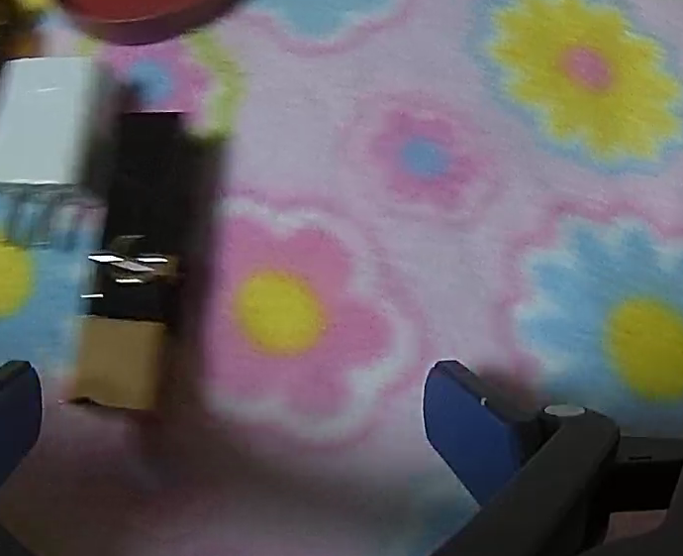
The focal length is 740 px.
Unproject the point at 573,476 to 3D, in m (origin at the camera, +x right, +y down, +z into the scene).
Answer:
(0.028, 0.023, 0.082)

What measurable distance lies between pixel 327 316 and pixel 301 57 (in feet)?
0.251

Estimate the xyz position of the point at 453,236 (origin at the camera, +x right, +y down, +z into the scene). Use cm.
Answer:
(2.9, -1.0, 19.0)

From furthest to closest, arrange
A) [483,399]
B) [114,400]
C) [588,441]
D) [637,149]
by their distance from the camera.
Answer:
[637,149]
[114,400]
[483,399]
[588,441]

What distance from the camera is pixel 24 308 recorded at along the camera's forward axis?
0.190m

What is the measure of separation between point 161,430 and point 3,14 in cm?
13.8

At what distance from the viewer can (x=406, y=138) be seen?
0.198 meters

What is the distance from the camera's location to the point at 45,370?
185mm

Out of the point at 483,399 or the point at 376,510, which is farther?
the point at 376,510

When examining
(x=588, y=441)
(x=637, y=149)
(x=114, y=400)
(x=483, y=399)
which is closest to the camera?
(x=588, y=441)

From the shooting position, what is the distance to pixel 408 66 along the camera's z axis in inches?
8.08

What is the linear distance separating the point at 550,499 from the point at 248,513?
0.363ft

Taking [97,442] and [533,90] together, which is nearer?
[97,442]

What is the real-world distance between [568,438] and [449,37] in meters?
0.146

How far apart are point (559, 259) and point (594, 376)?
0.032 meters

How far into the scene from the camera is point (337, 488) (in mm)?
174

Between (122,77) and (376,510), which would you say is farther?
(122,77)

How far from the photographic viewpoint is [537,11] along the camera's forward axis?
21.0 centimetres

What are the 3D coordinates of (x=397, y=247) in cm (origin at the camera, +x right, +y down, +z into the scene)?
(1.4, -0.8, 19.0)

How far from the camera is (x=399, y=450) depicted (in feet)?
0.577

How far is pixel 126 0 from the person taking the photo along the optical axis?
0.215 m

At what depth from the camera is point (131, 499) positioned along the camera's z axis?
175 millimetres

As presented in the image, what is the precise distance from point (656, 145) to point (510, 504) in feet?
0.502
